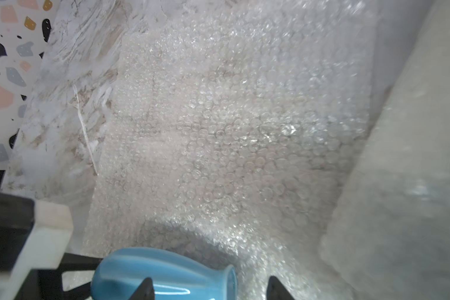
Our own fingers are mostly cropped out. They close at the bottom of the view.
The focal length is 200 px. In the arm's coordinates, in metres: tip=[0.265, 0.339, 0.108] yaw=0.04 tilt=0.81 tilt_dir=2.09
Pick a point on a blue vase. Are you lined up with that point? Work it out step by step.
Blue vase: at (195, 290)
Where the gripper would land if it went straight down: (256, 259)
Gap right in the image ≈ -0.037 m
Gap up in the image ≈ -0.018 m
Image right, in the arm's axes = (cos(yaw), sin(yaw)) = (cos(0.04), sin(0.04)) = (0.999, 0.040)
Image up, in the arm's axes = (-sin(yaw), cos(yaw)) = (-0.040, 0.999)
Move = gap right * image right + gap up * image up = -0.037 * (0.999, 0.040) + (-0.018) * (-0.040, 0.999) = (-0.036, -0.019) m
Target = tip + move = (0.265, 0.339) + (-0.036, -0.019) = (0.229, 0.320) m
Distance to move = sqrt((-0.036)^2 + (-0.019)^2) = 0.041 m
Lined up (within 0.02 m)? 0.041 >= 0.02, so no
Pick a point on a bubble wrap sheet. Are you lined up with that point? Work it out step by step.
Bubble wrap sheet: at (241, 94)
Where the gripper would land if it went straight down: (256, 259)
Gap right in the image ≈ -0.008 m
Gap up in the image ≈ 0.152 m
Image right, in the arm's axes = (cos(yaw), sin(yaw)) = (cos(0.04), sin(0.04)) = (0.999, 0.040)
Image up, in the arm's axes = (-sin(yaw), cos(yaw)) = (-0.040, 0.999)
Move = gap right * image right + gap up * image up = -0.008 * (0.999, 0.040) + 0.152 * (-0.040, 0.999) = (-0.014, 0.152) m
Target = tip + move = (0.265, 0.339) + (-0.014, 0.152) = (0.251, 0.491) m
Distance to move = sqrt((-0.014)^2 + 0.152^2) = 0.153 m
Lined up (within 0.02 m)? 0.153 >= 0.02, so no
